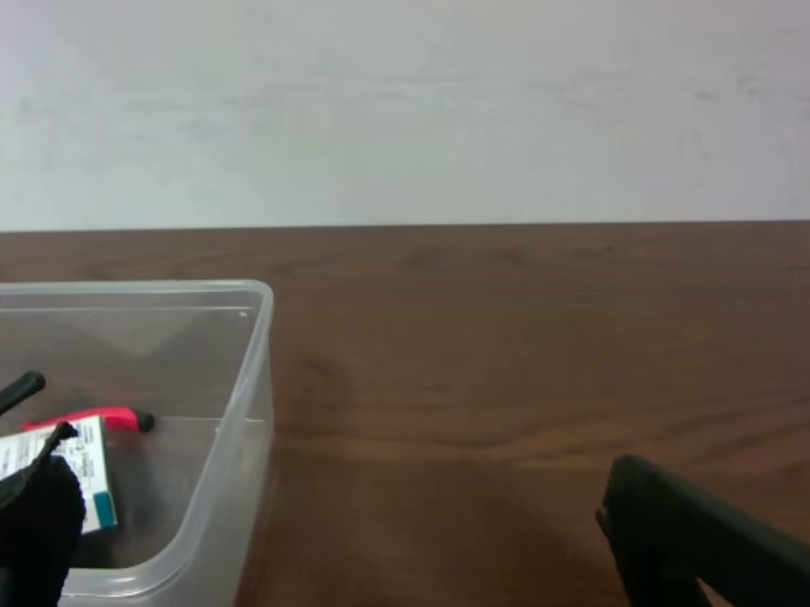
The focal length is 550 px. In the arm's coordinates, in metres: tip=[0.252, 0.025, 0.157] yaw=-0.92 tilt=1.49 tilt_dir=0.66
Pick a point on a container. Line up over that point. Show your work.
Container: at (152, 346)
Going straight down, the gripper lands: below the image
Error right in the image ≈ -0.125 m
Error up in the image ≈ 0.212 m
Image right, in the arm's axes = (cos(yaw), sin(yaw)) = (cos(-0.92), sin(-0.92)) = (0.606, -0.796)
Image up, in the arm's axes = (-sin(yaw), cos(yaw)) = (0.796, 0.606)
Move = error right · image right + error up · image up = -0.125 · (0.606, -0.796) + 0.212 · (0.796, 0.606) = (0.093, 0.228) m
New position = tip + move = (0.252, 0.025) + (0.093, 0.228) = (0.345, 0.253) m
Length of the move = √(0.093² + 0.228²) = 0.246 m
Lined up already (within 0.02 m)? 0.246 ≥ 0.02, so no
